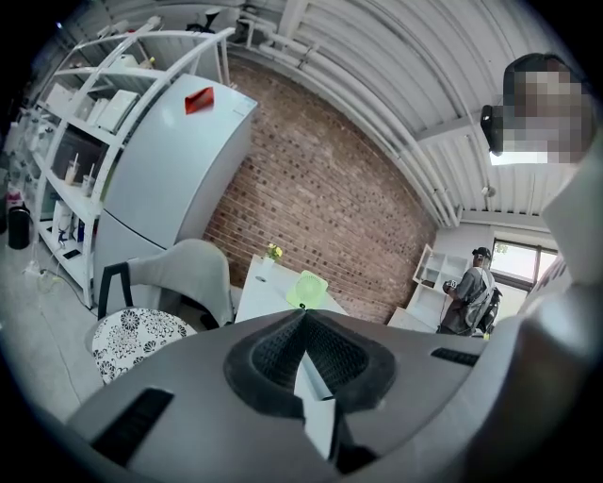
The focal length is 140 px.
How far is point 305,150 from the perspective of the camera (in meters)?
1.271

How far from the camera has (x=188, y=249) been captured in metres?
0.556

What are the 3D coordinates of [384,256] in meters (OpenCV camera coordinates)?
(1.134, 0.242, 1.823)

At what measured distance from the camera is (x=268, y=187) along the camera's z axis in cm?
121.5

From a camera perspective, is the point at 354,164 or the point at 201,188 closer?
the point at 201,188

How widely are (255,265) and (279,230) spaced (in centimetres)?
50.5

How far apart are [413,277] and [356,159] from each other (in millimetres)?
2093

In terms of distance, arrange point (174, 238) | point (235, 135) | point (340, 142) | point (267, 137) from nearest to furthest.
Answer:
point (174, 238) → point (235, 135) → point (267, 137) → point (340, 142)

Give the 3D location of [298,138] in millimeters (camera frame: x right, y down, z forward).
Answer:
(-53, -989, 1229)

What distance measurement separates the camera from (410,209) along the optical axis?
1.911m

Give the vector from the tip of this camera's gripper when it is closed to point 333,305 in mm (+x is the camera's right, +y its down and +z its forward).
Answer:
(172, 352, 704)

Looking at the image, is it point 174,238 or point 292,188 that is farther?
point 292,188

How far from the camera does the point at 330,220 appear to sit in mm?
1461

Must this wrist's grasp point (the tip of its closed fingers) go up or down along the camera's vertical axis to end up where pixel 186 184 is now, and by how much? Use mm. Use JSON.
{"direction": "up", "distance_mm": 297}

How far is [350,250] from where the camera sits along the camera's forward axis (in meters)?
1.601

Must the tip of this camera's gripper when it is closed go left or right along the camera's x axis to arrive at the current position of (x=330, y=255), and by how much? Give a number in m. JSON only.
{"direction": "right", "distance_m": 0.281}

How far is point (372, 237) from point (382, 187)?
2.180 feet

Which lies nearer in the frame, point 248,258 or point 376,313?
point 248,258

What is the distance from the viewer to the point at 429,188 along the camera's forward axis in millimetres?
1644

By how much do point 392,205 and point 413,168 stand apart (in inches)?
24.16

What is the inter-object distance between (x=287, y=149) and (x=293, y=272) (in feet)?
3.725

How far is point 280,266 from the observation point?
3.826ft

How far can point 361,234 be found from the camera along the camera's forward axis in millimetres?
1625

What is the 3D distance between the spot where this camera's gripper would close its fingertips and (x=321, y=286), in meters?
0.519

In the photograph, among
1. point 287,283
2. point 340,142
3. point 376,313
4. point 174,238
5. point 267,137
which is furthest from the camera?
point 376,313

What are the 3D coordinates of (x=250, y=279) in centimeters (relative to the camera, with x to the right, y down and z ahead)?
(-24.7, 19.0, 62.3)

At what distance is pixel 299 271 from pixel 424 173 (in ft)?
7.095
